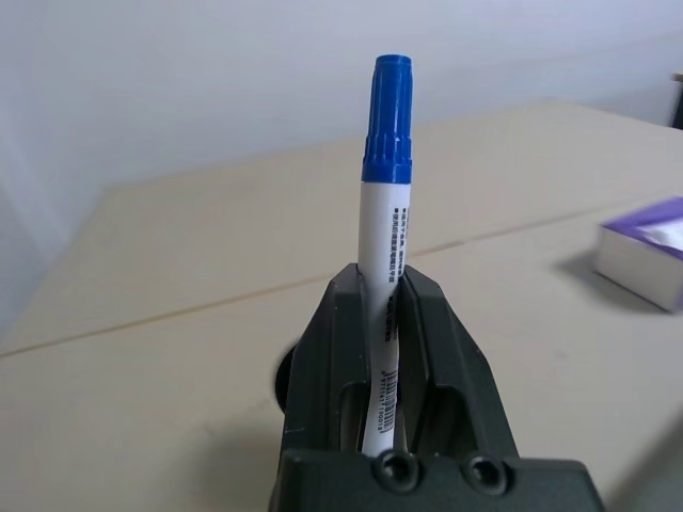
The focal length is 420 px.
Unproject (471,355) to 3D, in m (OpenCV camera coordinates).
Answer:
(0.029, 0.022, 0.093)

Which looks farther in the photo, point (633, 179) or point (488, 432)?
point (633, 179)

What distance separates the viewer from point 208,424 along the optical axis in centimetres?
36.5

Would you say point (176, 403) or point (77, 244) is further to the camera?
point (77, 244)

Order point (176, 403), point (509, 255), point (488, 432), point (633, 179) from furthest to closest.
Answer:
point (633, 179) > point (509, 255) > point (176, 403) > point (488, 432)

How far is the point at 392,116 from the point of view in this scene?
11.7 cm

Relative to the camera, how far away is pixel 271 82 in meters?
0.946

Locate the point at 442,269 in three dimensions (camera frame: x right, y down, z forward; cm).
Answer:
(12.2, 1.5, 50.8)

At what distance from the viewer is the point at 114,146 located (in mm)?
920

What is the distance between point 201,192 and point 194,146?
20.0 centimetres

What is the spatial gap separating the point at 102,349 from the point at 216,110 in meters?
0.640

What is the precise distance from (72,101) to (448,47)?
859 millimetres

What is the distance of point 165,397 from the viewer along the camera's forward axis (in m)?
0.398

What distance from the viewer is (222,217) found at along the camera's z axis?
0.704 meters

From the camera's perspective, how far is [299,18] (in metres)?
0.914

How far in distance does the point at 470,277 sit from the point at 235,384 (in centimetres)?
28.3

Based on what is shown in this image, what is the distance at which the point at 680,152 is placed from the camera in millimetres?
690

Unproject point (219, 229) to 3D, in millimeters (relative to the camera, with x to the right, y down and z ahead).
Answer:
(-193, -43, 665)

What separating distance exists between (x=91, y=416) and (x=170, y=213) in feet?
1.429

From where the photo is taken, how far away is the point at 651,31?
1.140 meters

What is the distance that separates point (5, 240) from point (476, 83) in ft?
3.705

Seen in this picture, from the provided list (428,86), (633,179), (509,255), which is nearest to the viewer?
(509,255)

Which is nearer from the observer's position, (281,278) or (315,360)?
(315,360)
